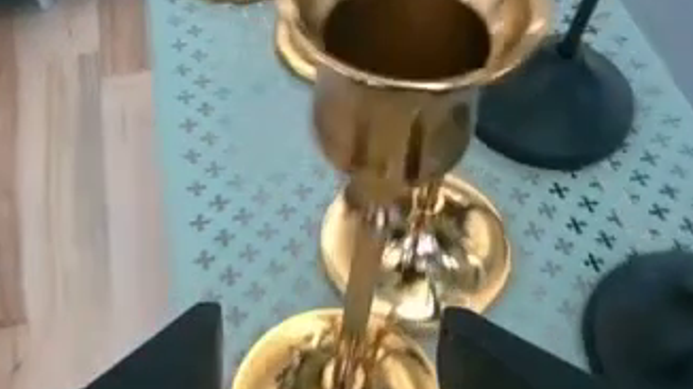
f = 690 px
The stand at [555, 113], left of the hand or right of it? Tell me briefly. To bring the tool in line with the stand at [555, 113], nudge it right.
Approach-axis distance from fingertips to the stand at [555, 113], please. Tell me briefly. The approach depth from the fingertips to the stand at [555, 113] is about 16.4 cm.
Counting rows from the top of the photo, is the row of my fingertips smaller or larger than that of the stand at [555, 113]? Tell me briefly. The row number is larger for the fingertips.
